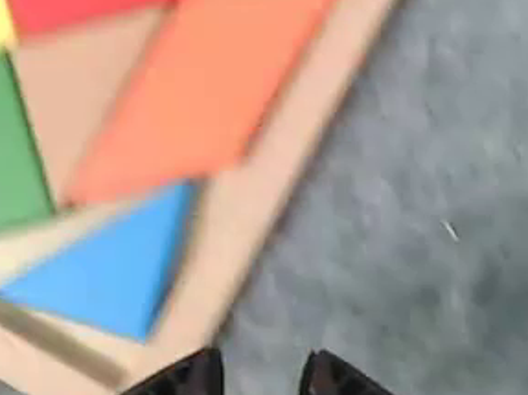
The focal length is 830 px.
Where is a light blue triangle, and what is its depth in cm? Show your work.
Position in the image: (113, 272)
Endpoints: (90, 231), (149, 332)
Size in pixels = √((149 - 90)² + (332 - 231)²) = 117 px
Real size ≈ 2.5 cm
Distance = focal length · real size / size in pixels = 830 · 2.5 / 117 = 17.7 cm
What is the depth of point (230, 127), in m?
0.167
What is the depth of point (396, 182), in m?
0.174
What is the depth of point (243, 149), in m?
0.167
